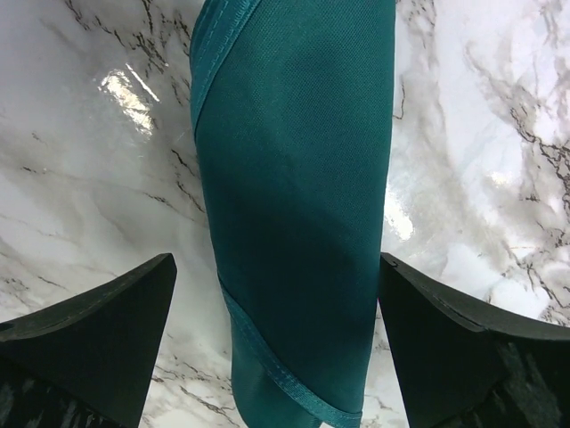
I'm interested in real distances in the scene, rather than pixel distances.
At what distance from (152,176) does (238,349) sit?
8.2cm

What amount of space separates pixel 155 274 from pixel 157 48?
0.276 feet

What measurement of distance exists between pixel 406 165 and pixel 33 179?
0.161 m

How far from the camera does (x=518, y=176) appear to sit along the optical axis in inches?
6.57

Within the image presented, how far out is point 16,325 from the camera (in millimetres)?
78

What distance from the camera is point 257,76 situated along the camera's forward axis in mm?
98

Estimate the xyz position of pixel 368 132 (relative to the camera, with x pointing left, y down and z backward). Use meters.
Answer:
(-0.025, -0.026, -0.109)

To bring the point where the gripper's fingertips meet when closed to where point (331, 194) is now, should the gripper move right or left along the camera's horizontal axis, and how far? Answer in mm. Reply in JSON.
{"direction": "right", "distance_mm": 20}

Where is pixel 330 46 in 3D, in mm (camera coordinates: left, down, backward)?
(-12, -47, -97)

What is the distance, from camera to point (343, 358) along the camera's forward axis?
0.447ft

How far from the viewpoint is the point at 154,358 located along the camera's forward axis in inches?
5.05

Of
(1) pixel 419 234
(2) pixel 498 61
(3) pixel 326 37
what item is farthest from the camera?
(1) pixel 419 234

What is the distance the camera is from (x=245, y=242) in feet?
0.398

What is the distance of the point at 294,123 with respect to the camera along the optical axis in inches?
4.07

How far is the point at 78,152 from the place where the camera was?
141mm

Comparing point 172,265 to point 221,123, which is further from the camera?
point 172,265

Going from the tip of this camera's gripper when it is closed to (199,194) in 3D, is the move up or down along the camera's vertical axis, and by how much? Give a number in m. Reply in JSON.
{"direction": "up", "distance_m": 0.029}

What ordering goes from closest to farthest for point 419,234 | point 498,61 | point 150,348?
point 150,348, point 498,61, point 419,234

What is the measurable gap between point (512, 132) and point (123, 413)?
0.188 m

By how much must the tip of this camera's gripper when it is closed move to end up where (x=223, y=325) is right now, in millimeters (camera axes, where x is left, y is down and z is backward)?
(27, 38, -33)

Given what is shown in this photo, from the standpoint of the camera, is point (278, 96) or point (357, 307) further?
point (357, 307)

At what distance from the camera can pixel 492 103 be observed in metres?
0.152

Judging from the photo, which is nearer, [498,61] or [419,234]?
[498,61]

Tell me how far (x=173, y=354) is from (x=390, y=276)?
0.126m

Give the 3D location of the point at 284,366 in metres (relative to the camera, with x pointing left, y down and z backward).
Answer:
(0.001, 0.059, -0.136)

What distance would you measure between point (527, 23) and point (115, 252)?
20.2 cm

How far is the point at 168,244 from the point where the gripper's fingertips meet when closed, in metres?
0.051
